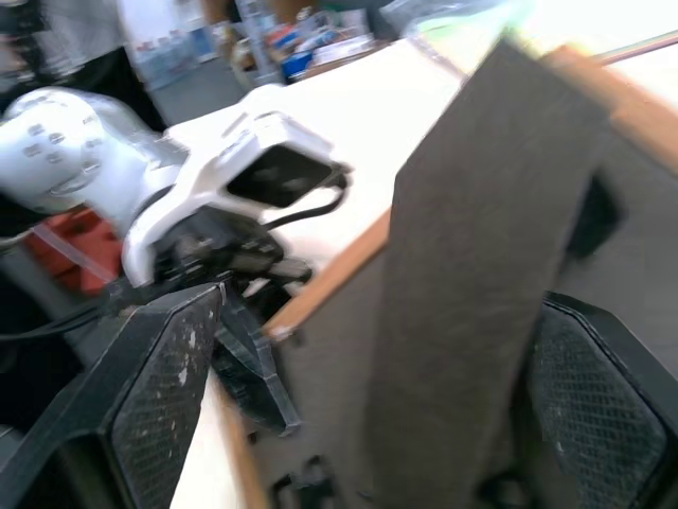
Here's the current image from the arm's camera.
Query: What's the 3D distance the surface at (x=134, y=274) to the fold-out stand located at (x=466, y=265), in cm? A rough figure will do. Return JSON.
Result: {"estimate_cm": 16}
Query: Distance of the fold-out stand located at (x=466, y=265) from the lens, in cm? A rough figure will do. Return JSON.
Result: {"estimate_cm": 9}
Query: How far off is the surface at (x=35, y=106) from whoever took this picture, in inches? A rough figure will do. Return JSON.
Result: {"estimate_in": 9}
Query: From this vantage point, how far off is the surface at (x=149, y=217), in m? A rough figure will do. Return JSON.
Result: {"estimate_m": 0.19}
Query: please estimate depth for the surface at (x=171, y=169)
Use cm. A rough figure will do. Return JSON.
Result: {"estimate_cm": 23}
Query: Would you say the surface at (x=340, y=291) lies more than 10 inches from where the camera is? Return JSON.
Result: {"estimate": false}
